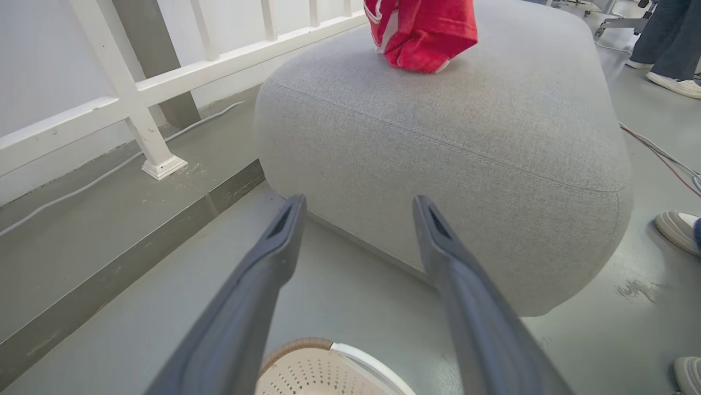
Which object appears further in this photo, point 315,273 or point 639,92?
point 639,92

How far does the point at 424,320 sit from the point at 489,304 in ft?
1.528

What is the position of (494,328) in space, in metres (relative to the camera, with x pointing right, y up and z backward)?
(0.033, -0.033, -0.060)

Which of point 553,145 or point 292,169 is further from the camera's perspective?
point 292,169

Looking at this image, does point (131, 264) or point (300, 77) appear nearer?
point (300, 77)

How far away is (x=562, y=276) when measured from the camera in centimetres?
30.6

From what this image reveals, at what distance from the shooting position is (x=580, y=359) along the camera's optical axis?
16.83 inches

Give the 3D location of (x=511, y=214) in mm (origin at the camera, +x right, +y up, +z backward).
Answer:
(181, -30, -296)

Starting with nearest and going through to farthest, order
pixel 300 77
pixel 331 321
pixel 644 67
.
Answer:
pixel 300 77
pixel 331 321
pixel 644 67

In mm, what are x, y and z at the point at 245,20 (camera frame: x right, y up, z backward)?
(-359, 574, -903)

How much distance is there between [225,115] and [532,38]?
795 mm

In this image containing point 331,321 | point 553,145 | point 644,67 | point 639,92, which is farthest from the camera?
point 644,67

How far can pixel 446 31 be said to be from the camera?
0.343 meters

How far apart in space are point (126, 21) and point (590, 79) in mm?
969

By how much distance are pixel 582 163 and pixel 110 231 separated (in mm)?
737

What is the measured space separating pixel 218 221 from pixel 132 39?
511mm

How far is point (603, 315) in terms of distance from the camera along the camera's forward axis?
488mm

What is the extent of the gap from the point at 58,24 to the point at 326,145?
0.674 meters

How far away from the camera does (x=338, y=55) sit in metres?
0.427

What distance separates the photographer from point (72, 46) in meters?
0.560

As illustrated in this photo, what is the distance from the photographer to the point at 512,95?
1.120 ft

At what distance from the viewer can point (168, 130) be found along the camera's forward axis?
0.758 meters

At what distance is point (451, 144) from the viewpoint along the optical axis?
1.022 ft
